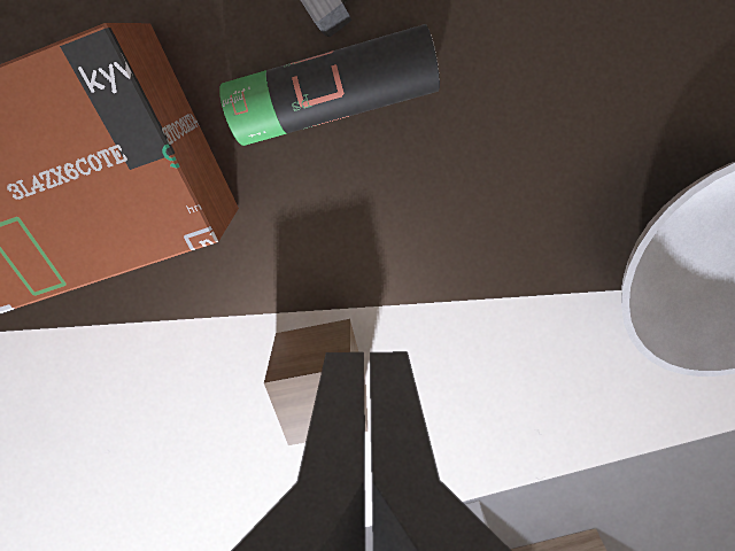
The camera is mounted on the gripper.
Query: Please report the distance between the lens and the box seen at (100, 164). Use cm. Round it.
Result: 15
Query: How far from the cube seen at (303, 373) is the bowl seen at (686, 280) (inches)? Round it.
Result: 7
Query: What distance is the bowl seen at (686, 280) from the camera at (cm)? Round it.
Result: 21
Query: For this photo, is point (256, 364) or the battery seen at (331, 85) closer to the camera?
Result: battery seen at (331, 85)
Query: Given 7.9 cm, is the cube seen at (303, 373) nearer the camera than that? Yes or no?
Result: No
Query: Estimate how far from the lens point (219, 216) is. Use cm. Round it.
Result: 17
